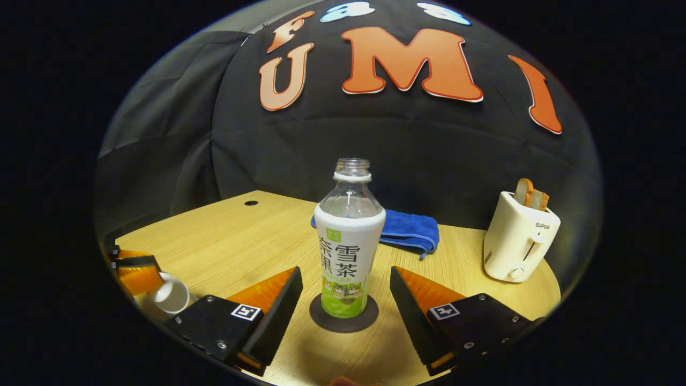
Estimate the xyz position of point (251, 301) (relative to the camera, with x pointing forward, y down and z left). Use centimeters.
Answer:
(7.8, 7.5, 5.9)

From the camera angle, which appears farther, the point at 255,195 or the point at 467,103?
the point at 255,195

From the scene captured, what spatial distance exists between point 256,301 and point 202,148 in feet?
3.003

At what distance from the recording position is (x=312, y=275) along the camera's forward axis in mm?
260

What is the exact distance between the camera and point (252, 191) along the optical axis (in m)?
0.719

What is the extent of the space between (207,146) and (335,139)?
70.6cm

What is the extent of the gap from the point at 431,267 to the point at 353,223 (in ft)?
0.860

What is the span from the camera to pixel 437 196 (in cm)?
39.5

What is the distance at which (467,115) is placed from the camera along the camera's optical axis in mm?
272

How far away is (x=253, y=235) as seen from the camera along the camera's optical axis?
366 millimetres

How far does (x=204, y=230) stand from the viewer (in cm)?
35.6

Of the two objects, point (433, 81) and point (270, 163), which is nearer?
point (433, 81)

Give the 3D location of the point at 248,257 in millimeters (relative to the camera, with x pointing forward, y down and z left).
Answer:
(288, 134, 192)

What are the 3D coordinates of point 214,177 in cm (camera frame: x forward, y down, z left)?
(72.0, -12.4, 69.4)

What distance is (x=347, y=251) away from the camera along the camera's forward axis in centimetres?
11.8

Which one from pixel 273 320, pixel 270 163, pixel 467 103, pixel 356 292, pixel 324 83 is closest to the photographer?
pixel 273 320

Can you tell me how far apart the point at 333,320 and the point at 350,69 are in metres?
0.590

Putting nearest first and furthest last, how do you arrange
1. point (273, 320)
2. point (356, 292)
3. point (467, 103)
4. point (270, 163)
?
point (273, 320), point (356, 292), point (467, 103), point (270, 163)

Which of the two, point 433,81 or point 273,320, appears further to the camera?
point 433,81

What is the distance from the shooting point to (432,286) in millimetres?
99

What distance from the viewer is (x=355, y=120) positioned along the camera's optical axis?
1.335 feet

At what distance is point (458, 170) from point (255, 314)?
44.6cm

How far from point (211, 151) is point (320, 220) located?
94.3 centimetres
